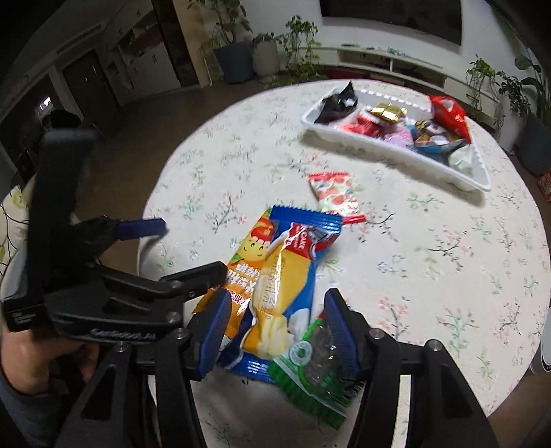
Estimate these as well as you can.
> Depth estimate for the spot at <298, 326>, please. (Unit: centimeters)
12.4
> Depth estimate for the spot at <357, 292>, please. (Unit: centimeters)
15.0
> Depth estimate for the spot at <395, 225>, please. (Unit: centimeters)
17.7
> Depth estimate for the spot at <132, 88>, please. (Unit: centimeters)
263.1
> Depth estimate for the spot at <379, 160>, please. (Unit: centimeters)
22.8
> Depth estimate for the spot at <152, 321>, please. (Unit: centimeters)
8.0
